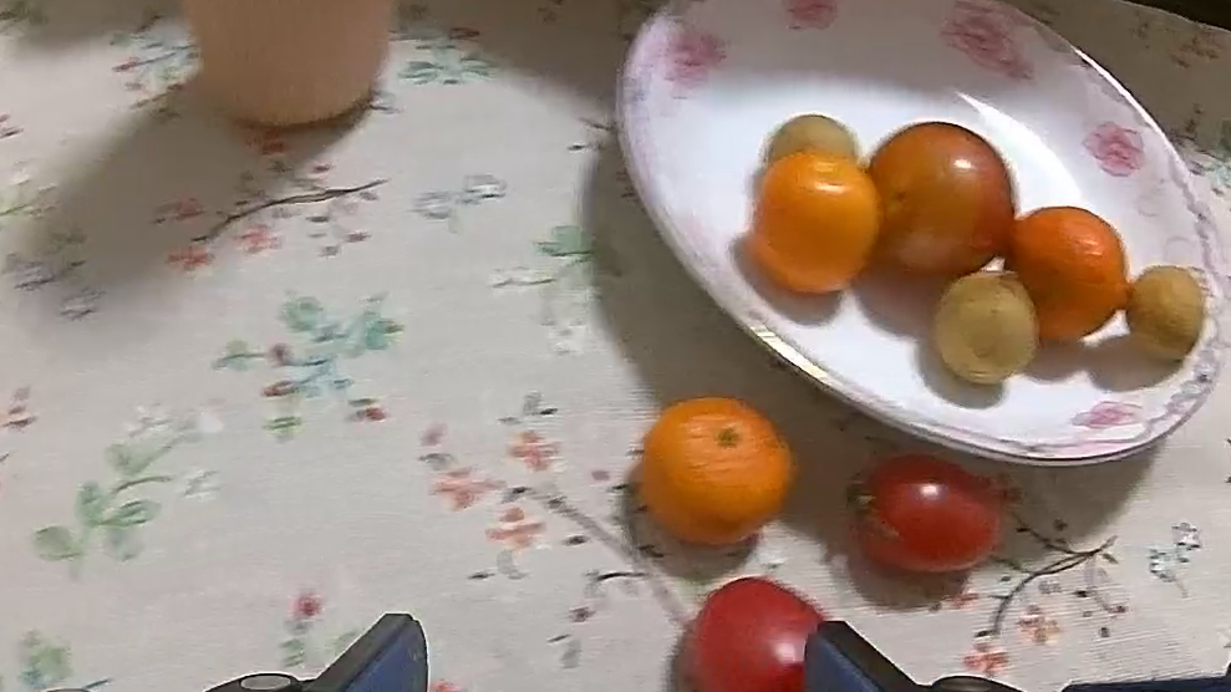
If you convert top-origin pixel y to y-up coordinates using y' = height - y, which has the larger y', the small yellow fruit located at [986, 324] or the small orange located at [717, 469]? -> the small yellow fruit
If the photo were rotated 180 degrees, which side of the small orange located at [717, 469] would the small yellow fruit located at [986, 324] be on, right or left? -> left
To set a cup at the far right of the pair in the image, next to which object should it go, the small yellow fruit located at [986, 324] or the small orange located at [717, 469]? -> the small yellow fruit
